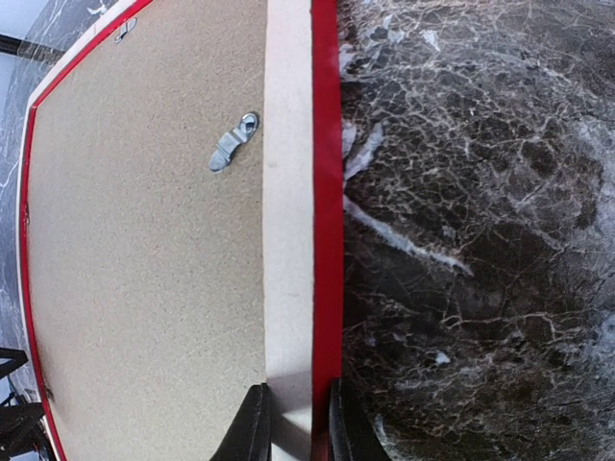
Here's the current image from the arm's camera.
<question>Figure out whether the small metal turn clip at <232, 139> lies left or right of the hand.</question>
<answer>left</answer>
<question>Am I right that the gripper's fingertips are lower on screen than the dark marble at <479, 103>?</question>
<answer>yes</answer>
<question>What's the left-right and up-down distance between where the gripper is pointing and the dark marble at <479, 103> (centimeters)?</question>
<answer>5.0 to the right / 8.6 up</answer>
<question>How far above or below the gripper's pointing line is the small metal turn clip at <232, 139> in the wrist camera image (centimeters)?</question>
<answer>6.8 up</answer>
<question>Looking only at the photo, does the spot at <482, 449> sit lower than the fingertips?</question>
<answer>yes</answer>
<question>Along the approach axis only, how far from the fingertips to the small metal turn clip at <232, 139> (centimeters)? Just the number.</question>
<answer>5.2</answer>
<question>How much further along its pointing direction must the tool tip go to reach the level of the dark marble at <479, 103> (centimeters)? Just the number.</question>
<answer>2.4</answer>
